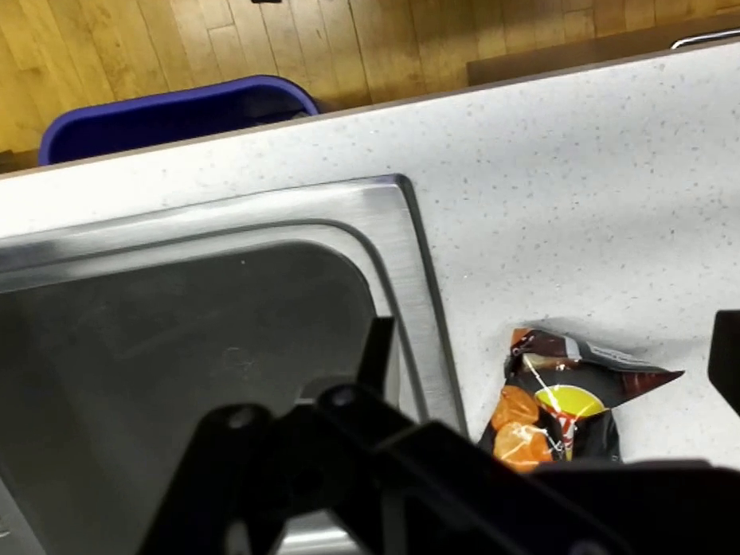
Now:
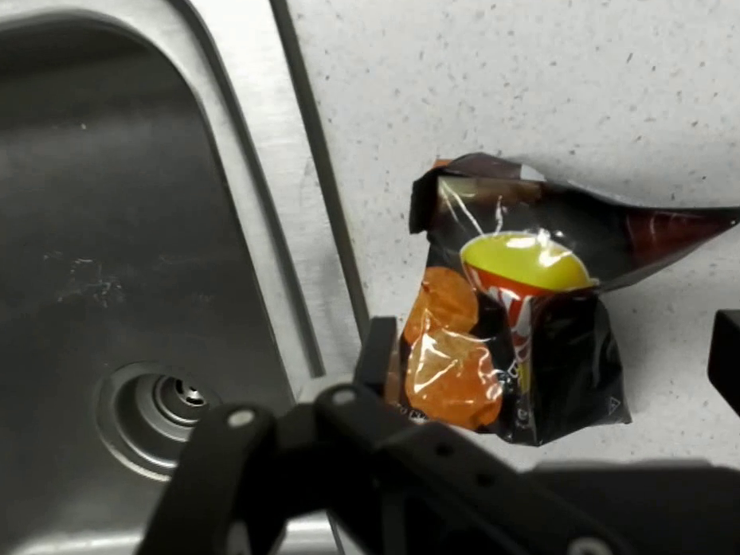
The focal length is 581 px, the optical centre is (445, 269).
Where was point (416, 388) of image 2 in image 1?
[501, 455]
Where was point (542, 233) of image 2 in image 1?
[577, 384]
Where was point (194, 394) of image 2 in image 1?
hidden
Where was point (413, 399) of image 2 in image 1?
[499, 461]
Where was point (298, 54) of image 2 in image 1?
[430, 265]
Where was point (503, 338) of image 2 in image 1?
[554, 434]
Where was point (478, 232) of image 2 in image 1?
[542, 385]
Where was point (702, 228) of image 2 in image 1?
[662, 379]
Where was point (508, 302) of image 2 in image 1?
[562, 421]
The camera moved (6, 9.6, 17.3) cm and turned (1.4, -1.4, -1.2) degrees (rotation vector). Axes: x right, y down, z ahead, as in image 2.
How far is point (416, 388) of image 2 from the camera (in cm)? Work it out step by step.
In image 1: (501, 455)
Lens distortion: small
Corrected for the turn = (501, 455) rotated by (-1.4, 1.4, 1.2) degrees = (512, 473)
Shift in x = 512 - 416 = 96 px
Pixels from centre = 512 - 445 = 67 px
Depth = (focal length * move right - pixels from centre * move ahead) / shift = (581 * 6 - 67 * 17.3) / 96 = (3486 - 1159.1) / 96 = 2326.9 / 96 = 24.2 cm
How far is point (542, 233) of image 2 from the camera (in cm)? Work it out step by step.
In image 1: (577, 384)
Lens distortion: small
Corrected for the turn = (577, 384) rotated by (-1.4, 1.4, 1.2) degrees = (590, 402)
Shift in y = 402 - 233 = 169 px
Pixels from centre = 402 - 269 = 133 px
Depth = (focal length * move down - pixels from centre * move ahead) / shift = (581 * 9.6 - 133 * 17.3) / 169 = (5577.6 - 2300.9) / 169 = 3276.7 / 169 = 19.4 cm
